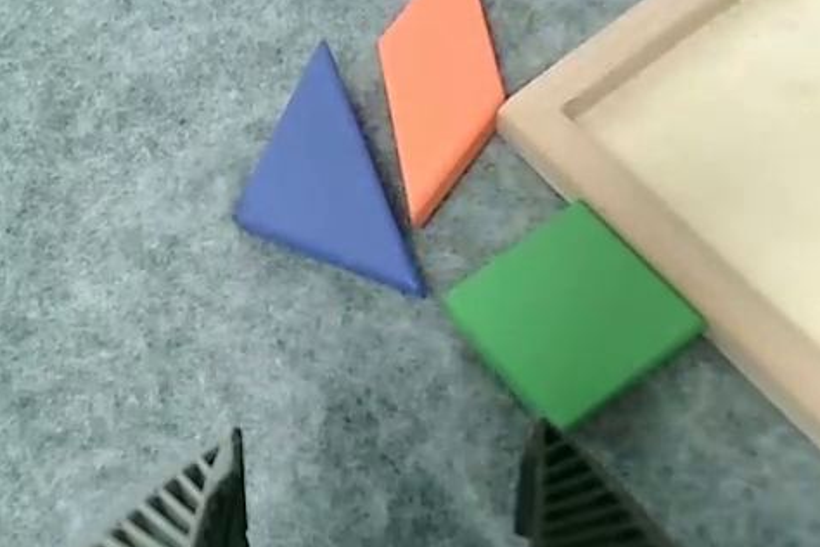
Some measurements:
Can I get the width of the green square at (571,314) in mm?
about 37 mm

